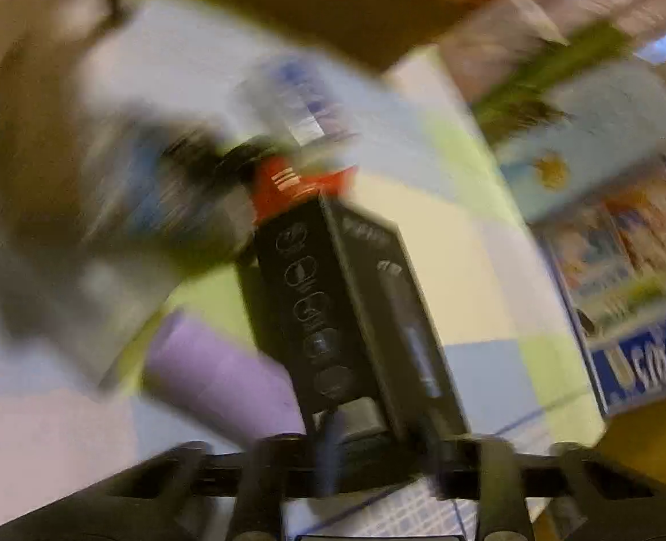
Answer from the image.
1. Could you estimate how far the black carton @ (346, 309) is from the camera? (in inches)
Depth: 5.6 in.
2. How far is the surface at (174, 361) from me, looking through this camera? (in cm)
Depth: 13.2 cm.
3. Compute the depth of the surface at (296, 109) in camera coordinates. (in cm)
Its depth is about 25.9 cm.
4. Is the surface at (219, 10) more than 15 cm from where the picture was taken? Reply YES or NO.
YES.
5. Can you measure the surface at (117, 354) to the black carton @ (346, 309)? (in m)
Just about 0.080 m.
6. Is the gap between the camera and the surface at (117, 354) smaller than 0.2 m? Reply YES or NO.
YES.
